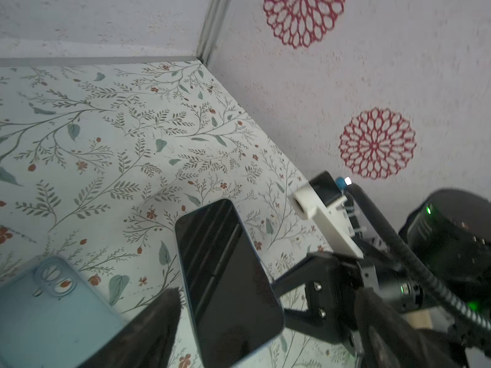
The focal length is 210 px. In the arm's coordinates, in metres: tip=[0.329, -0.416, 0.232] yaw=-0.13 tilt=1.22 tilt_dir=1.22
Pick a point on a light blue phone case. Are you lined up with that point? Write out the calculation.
Light blue phone case: at (55, 322)
Spot straight below the gripper: (192, 331)
Offset right in the picture ≈ -0.109 m
Offset up in the picture ≈ 0.012 m
Picture right, in the arm's axes = (cos(yaw), sin(yaw)) = (cos(-0.13), sin(-0.13)) = (0.992, -0.130)
Picture up, in the arm's axes = (-sin(yaw), cos(yaw)) = (0.130, 0.992)
Move = offset right · picture right + offset up · picture up = -0.109 · (0.992, -0.130) + 0.012 · (0.130, 0.992) = (-0.107, 0.026) m
Goal = tip + move = (0.329, -0.416) + (-0.107, 0.026) = (0.222, -0.390) m
Distance to move = √((-0.107)² + 0.026²) = 0.110 m
Lined up (within 0.02 m)? 0.110 ≥ 0.02, so no
